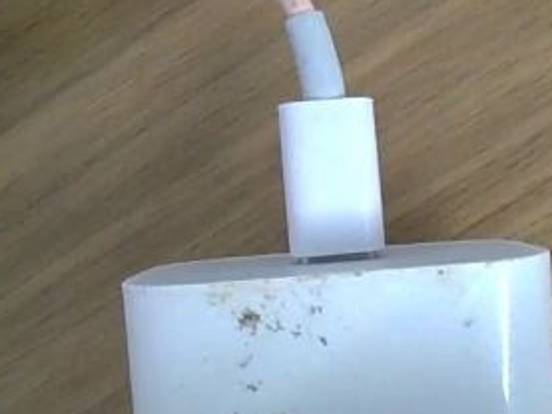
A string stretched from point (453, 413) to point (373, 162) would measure 1in.
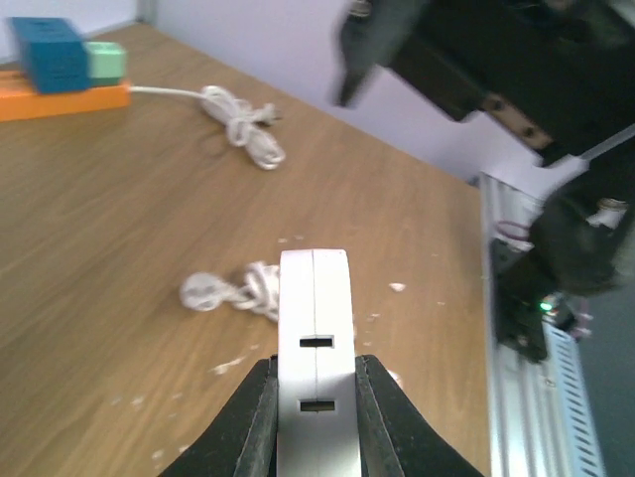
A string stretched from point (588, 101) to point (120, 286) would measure 14in.
